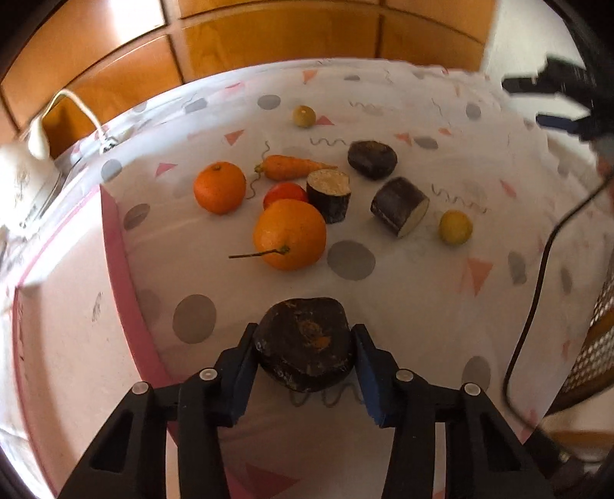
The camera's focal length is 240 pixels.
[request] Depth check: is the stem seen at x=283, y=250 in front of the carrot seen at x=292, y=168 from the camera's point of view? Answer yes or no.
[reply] Yes.
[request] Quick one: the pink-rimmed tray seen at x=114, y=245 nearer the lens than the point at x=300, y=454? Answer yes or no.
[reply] No.
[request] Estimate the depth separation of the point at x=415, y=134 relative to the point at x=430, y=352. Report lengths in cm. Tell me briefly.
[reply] 13.0cm more distance.
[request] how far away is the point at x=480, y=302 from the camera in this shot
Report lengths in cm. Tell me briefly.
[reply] I'd say 12.9cm.
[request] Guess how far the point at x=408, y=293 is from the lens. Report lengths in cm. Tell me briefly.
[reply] The camera is 13.6cm from the point at x=408, y=293.
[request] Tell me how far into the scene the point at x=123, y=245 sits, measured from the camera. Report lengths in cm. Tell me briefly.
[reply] Roughly 15.7cm.
